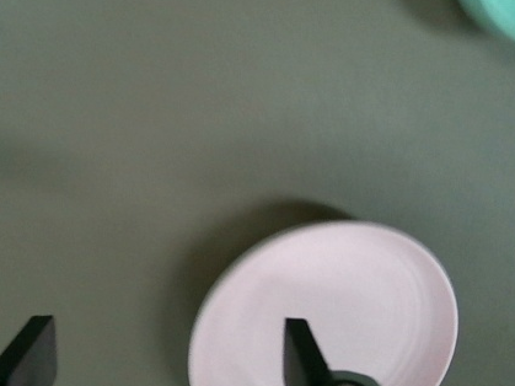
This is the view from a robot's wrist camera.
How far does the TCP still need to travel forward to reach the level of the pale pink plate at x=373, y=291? 0.183 m
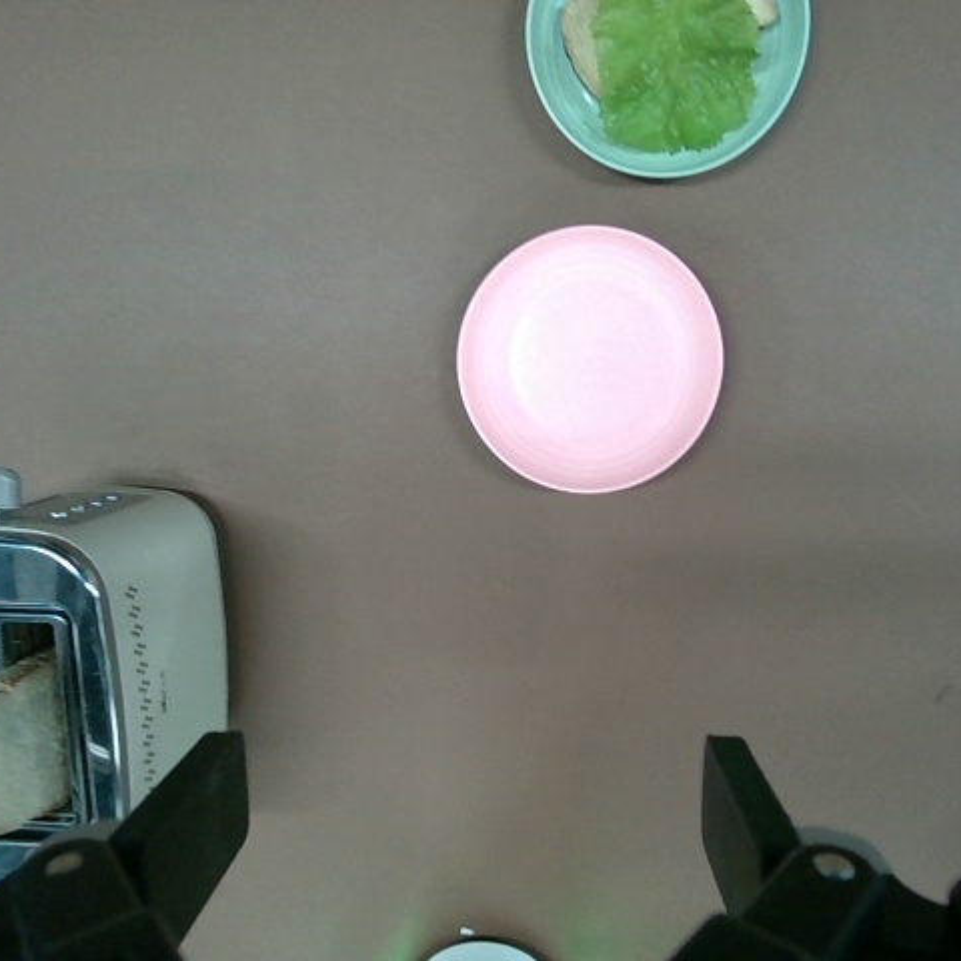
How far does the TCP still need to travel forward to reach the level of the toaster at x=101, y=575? 0.325 m
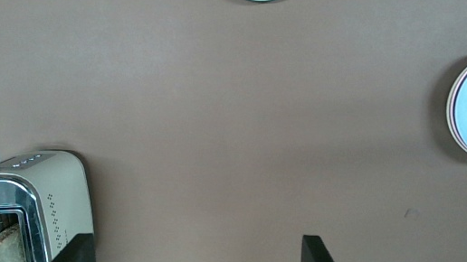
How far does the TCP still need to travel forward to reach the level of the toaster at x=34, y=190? 0.338 m
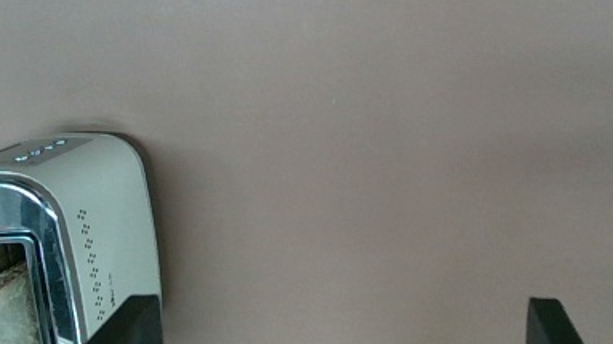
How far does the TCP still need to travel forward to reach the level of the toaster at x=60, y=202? 0.339 m
